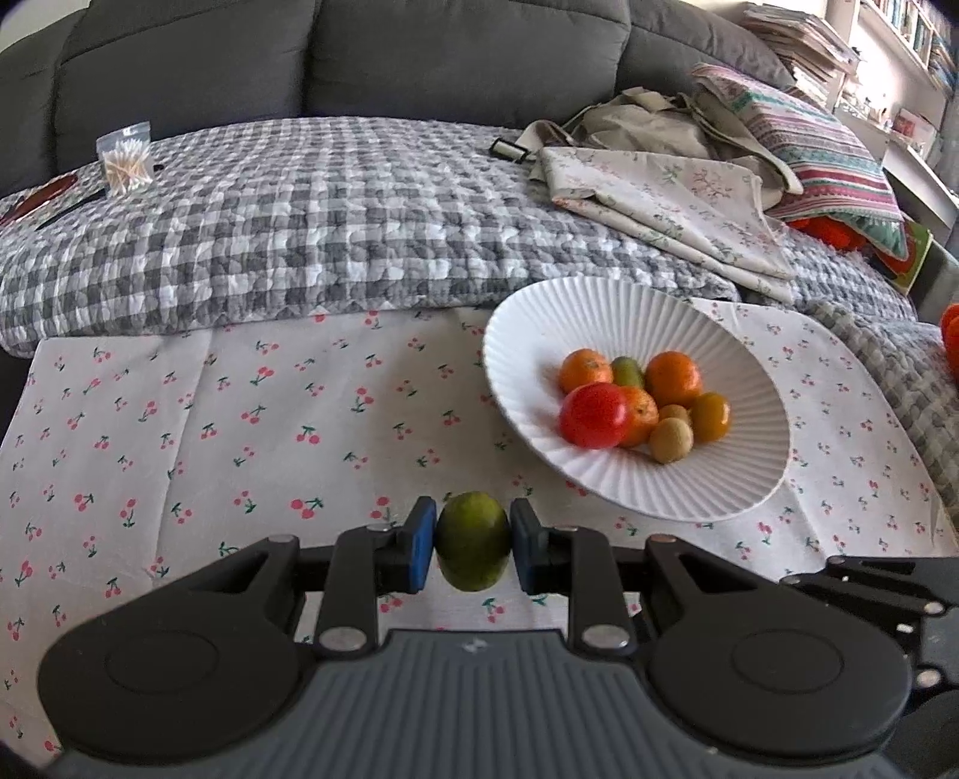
Q1. Judging by true size rather than image size, which is smaller: the tan round fruit located at (671,439) or the red tomato located at (594,414)?
A1. the tan round fruit

Q2. To get to the tan round fruit located at (671,439) in this view, which way must the cherry-print cloth located at (148,458) slide, left or right?
A2. right

Q3. Imagine the robot picked up the striped pillow located at (804,144) and placed it at the white ribbed bowl located at (547,320). Would it have moved the object closer to the camera or farther from the camera?
A3. closer

Q4. Against the striped pillow located at (804,144), is the red tomato located at (594,414) positioned right or left in this shot?
A4. left

Q5. Against the striped pillow located at (804,144), is the red tomato located at (594,414) down or up in the picture?
A5. down

Q6. Find the cherry-print cloth located at (148,458) in the image. Is the white ribbed bowl located at (547,320) to the right or left of it?
A6. right

